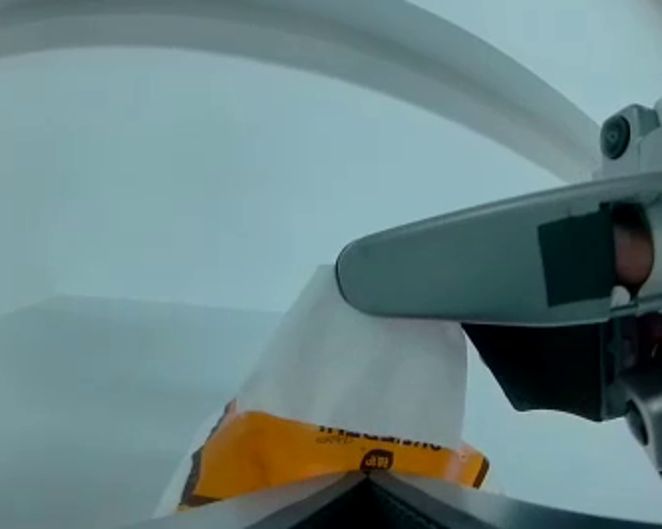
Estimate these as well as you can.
1. What depth would a depth sensor at the camera report for point x=368, y=205? (in cm) Tell me briefly.
Roughly 74.8 cm.
2. Of point x=175, y=317 and point x=376, y=179, which sits deeper in the scene? Tell me briefly.
Point x=376, y=179 is further away.
3. Distance of point x=233, y=237 from the lens? (in cm) Tell me briefly.
That's 67.5 cm.
4. Tell me how much more distant point x=342, y=126 is than point x=148, y=136. (in cm) Tell me briefly.
It's 10.5 cm farther away.
5. Tell me how far into the scene point x=374, y=90 sits, measured from the camera. (in cm) Tell me briefly.
It's 73.1 cm away.
6. Give the 3D distance separating point x=374, y=90 and point x=342, y=126. (in cm) Tell me briefly.
Approximately 13.4 cm.
